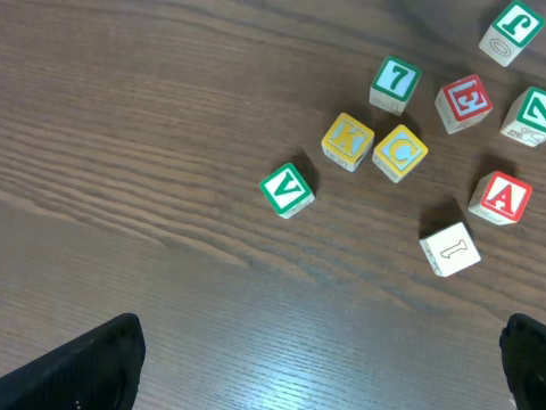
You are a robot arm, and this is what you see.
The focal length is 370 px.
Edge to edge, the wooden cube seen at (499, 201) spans 3.5 centimeters.
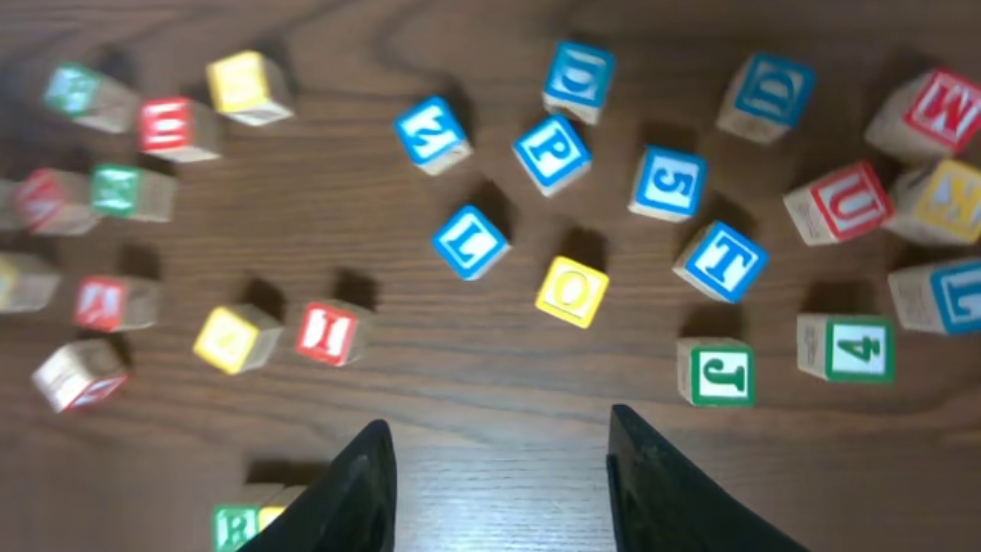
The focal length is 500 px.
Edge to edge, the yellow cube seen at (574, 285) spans 3.0 centimeters.
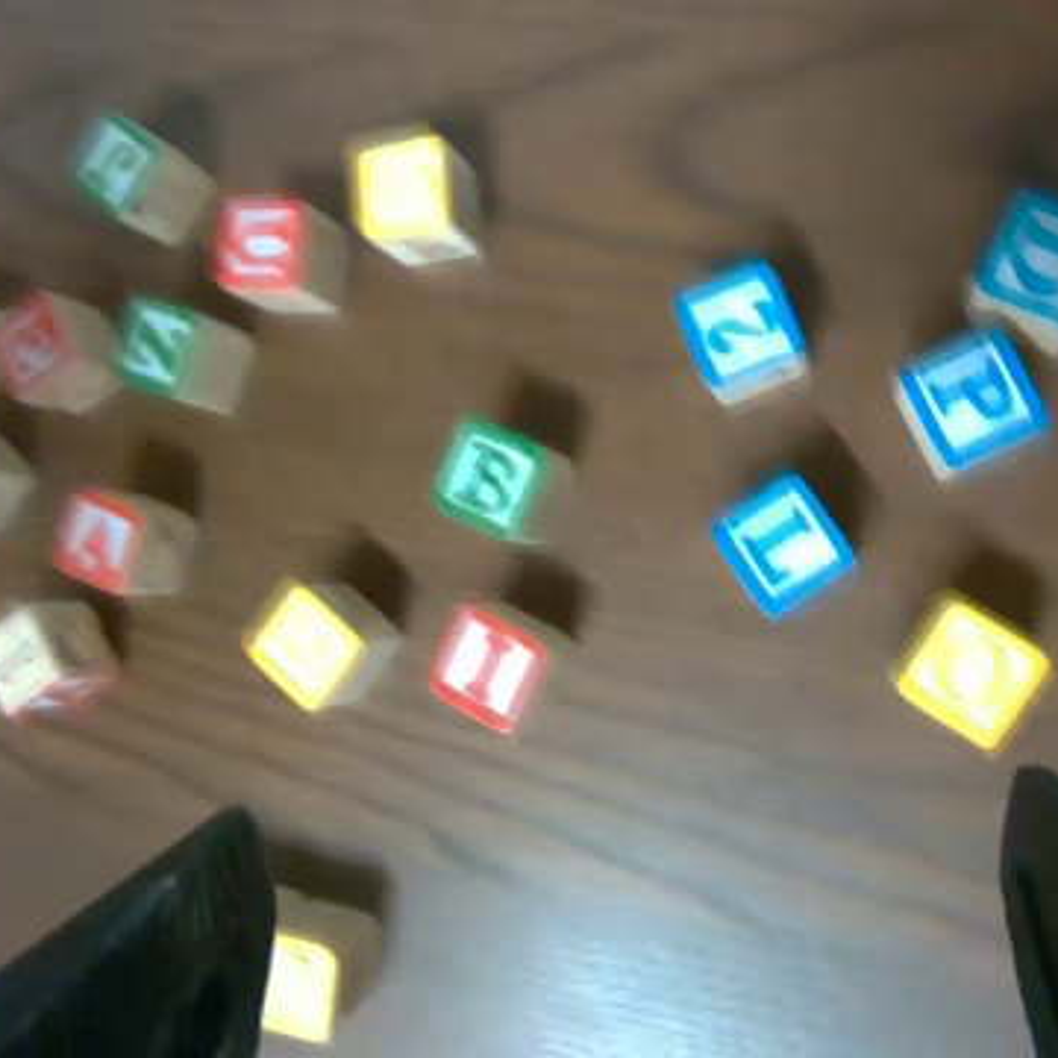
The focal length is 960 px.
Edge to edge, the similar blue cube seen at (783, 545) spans 2.9 centimeters.
